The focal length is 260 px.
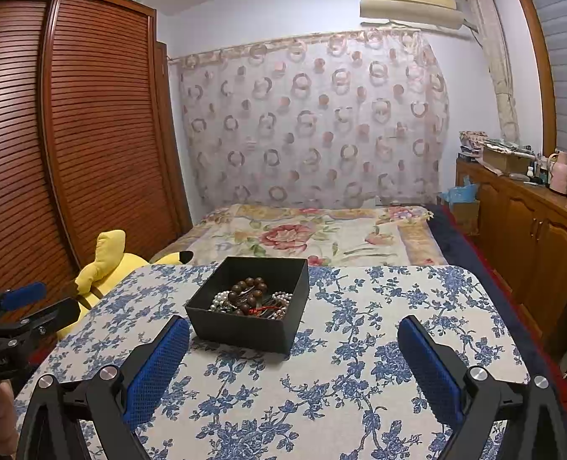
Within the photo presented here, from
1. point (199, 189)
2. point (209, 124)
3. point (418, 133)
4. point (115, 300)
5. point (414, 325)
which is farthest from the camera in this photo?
point (199, 189)

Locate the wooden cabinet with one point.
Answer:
(547, 241)

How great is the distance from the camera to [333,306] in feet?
1.13

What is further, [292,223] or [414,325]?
[292,223]

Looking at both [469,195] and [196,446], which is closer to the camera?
[196,446]

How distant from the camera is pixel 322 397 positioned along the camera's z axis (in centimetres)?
21.5

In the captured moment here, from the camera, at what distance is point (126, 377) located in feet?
0.20

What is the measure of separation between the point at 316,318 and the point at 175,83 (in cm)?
249.6

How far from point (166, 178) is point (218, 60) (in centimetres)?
133.2

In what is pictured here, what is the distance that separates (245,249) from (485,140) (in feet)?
5.85

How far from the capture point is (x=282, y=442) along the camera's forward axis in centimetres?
17.3

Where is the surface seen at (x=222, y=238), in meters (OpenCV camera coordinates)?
(-0.305, 0.039, 1.280)

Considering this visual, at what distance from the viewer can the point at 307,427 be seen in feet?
0.61

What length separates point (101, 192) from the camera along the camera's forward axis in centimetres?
88.2

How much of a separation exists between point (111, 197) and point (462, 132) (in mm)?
2513

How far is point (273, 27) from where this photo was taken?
1726mm

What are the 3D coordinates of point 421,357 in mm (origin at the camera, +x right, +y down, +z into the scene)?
(51, 47, 77)

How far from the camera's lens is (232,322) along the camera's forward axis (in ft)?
0.90
